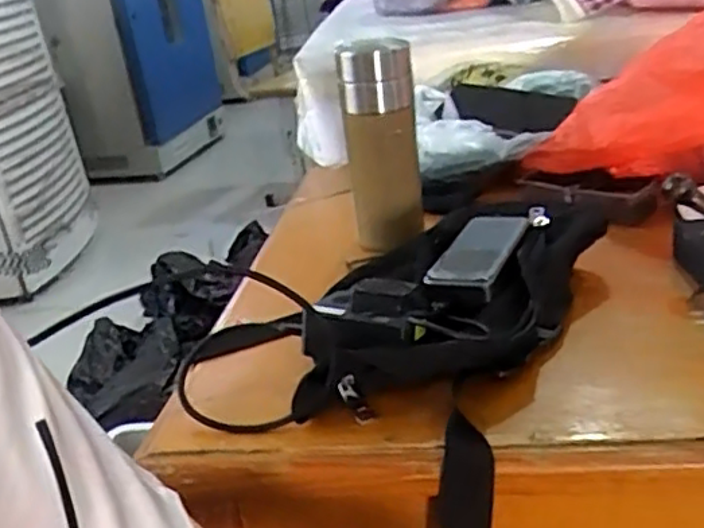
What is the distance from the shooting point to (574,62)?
92.6 cm

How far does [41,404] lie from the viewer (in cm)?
25.4

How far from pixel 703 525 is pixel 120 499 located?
1.151 feet

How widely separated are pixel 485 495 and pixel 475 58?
64.5 centimetres

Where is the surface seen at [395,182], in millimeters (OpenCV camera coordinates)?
(41, -77, 715)

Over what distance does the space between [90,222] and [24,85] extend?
496 mm

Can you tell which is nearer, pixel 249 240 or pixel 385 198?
pixel 385 198

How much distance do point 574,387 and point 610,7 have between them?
2.166 ft

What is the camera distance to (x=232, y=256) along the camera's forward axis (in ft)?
6.448

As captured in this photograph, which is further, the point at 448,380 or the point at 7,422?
the point at 448,380

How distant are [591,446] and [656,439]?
3.7cm

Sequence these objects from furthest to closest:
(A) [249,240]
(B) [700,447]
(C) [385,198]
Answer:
(A) [249,240] > (C) [385,198] > (B) [700,447]

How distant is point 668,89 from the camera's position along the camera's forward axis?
69.1 centimetres

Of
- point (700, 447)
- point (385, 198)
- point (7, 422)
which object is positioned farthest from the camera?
point (385, 198)

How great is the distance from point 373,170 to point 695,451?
1.277 feet

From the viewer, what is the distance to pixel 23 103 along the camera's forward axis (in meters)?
2.240

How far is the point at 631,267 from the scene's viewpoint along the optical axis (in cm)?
63.2

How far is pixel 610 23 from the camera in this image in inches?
37.77

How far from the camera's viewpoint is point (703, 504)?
17.57 inches

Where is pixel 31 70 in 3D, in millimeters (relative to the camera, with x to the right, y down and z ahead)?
(-953, -575, 2279)

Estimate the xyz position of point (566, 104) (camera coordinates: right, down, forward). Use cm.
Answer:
(24.4, -18.2, 86.3)

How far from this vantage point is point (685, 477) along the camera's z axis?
436 mm

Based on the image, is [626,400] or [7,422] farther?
[626,400]
